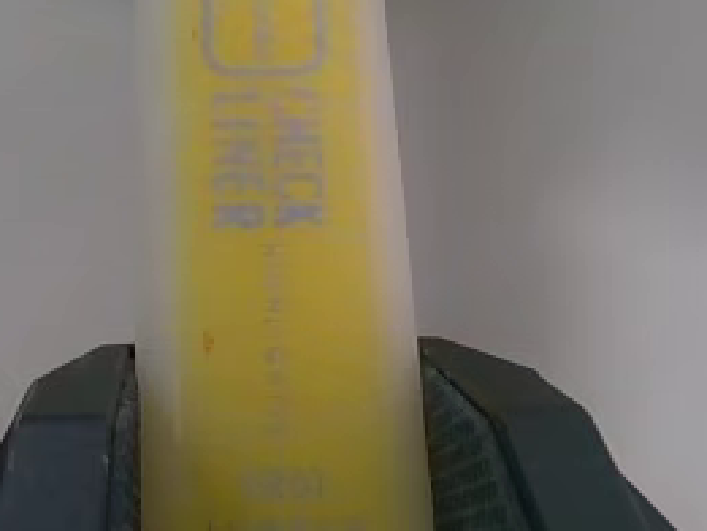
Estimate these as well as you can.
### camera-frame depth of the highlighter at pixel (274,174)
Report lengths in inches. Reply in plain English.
The z-distance from the camera to the highlighter at pixel (274,174) is 3.6 inches.

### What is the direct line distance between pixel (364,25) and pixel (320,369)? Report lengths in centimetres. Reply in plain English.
distance from pixel (364,25) to pixel (320,369) is roughly 3.3 centimetres

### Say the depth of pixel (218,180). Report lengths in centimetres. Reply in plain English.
From the viewpoint of this photo, pixel (218,180) is 9.1 centimetres away.

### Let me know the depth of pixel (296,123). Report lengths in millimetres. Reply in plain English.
The camera sees pixel (296,123) at a depth of 94 millimetres.

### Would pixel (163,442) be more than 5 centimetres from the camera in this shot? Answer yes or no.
yes

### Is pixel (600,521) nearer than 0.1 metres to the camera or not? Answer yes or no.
yes

